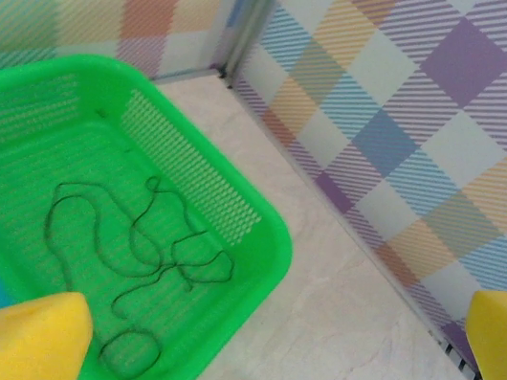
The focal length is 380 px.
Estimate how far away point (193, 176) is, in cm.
49.7
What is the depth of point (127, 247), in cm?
45.1
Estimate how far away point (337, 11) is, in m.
0.607
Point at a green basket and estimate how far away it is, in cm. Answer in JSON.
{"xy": [109, 202], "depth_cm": 47.4}
